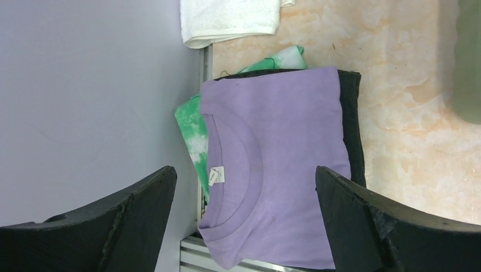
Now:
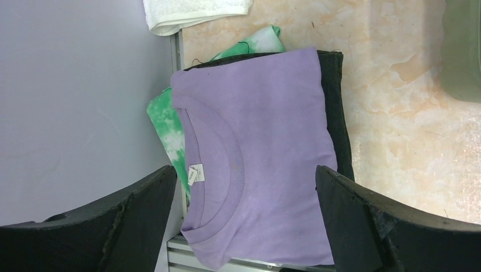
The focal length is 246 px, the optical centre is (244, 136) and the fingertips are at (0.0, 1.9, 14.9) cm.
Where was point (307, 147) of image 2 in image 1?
[323, 156]
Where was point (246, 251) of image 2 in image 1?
[258, 253]
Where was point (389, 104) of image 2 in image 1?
[402, 123]
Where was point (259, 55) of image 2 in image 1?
[284, 70]
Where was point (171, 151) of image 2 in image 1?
[194, 153]
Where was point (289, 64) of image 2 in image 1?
[312, 80]
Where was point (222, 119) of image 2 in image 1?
[246, 126]
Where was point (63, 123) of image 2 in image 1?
[104, 119]
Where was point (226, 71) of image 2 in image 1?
[253, 83]
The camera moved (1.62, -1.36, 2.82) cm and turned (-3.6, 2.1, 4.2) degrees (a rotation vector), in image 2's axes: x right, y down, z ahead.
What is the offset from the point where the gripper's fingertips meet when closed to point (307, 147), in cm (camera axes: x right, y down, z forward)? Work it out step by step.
Same point in image 1: (323, 156)
Lens distortion: small
Without the rotation = (323, 156) rotated by (3.6, -2.1, -4.2) degrees = (314, 135)
Disparity in y = 135 - 147 = -12 px
Pixels from centre = 135 - 136 = -1 px
Depth = (focal length * move down - pixels from centre * move ahead) / disparity = (246 * (-1.36) - (-1) * 2.82) / (-12) = (-334.56 - (-2.82)) / (-12) = -331.74 / (-12) = 27.6 cm
Right of the camera = (x - centre x) * depth / focal length = (307 - 244) * 27.6 / 246 = 7.1 cm
Down from the camera = (y - centre y) * depth / focal length = (147 - 136) * 27.6 / 246 = 1.2 cm
Offset = (right, down, depth) - fingertips = (7.1, 1.2, 27.6) - (0.0, 1.9, 14.9) = (7.1, -0.7, 12.7) cm
Is that point where the fingertips would close? no
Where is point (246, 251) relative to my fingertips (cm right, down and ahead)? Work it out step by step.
Same point in image 1: (258, 253)
Lens distortion: small
Without the rotation = (258, 253) rotated by (3.6, -2.1, -4.2) degrees = (256, 233)
Disparity in y = 233 - 251 = -18 px
Pixels from centre = 233 - 136 = 97 px
Depth = (focal length * move down - pixels from centre * move ahead) / disparity = (246 * (-1.36) - 97 * 2.82) / (-18) = (-334.56 - 273.54) / (-18) = -608.1 / (-18) = 33.8 cm
Right of the camera ~ 0.3 cm
Down from the camera ~ 16.0 cm
Offset = (right, down, depth) - fingertips = (0.3, 16.0, 33.8) - (0.0, 1.9, 14.9) = (0.3, 14.1, 18.9) cm
Is that point where the fingertips would close? no
